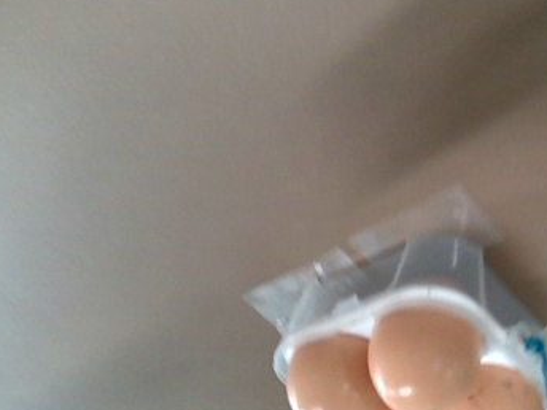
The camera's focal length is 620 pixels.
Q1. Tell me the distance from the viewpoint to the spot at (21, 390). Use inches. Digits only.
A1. 18

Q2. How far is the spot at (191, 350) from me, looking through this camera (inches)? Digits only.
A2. 14

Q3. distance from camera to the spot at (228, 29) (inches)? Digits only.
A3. 8

